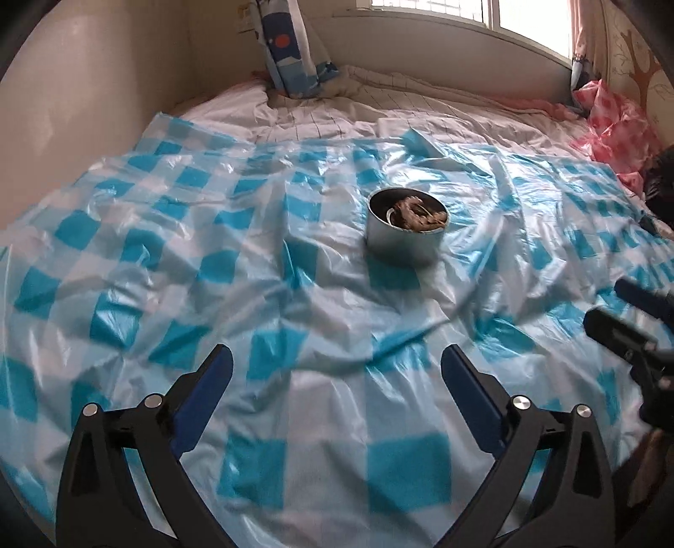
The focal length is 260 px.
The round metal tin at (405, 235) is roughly 8.4 cm across.
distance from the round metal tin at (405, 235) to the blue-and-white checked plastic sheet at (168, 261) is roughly 26.8 cm
